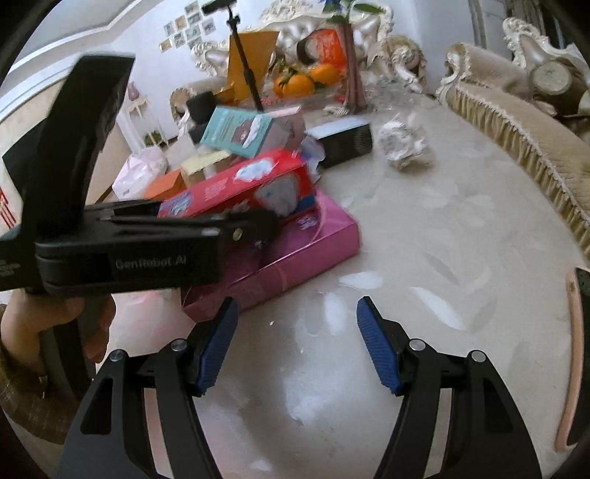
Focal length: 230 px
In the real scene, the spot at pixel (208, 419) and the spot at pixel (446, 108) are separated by 0.622m, point to point.
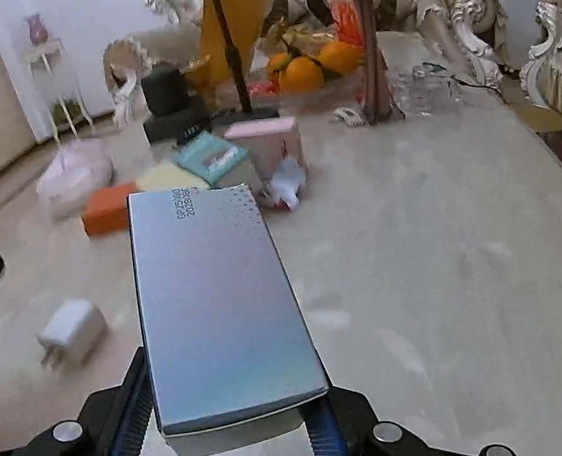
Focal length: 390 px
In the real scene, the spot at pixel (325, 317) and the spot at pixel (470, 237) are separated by 0.143m, point to point.
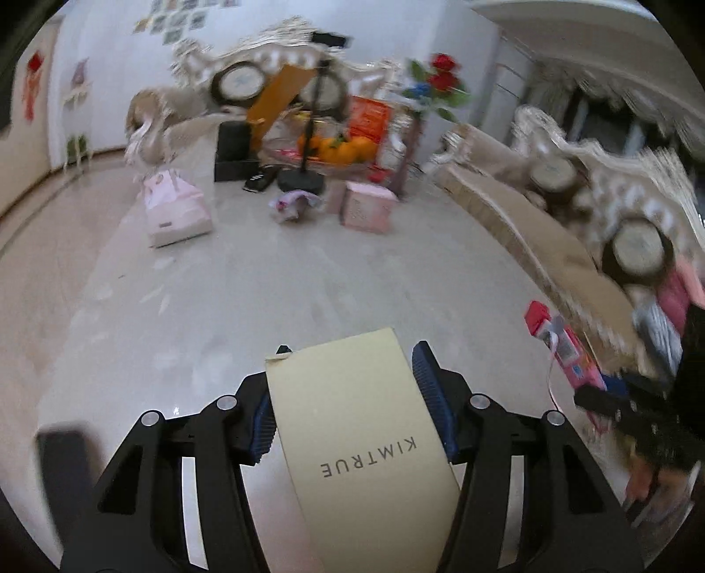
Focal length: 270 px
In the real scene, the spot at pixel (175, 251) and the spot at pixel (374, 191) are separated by 0.308m, point to point.
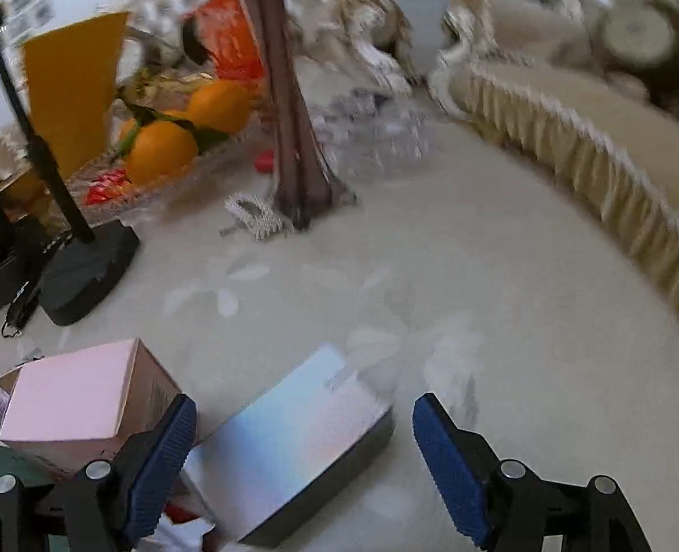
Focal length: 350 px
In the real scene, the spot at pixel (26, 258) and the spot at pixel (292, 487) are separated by 0.375m, point to point.
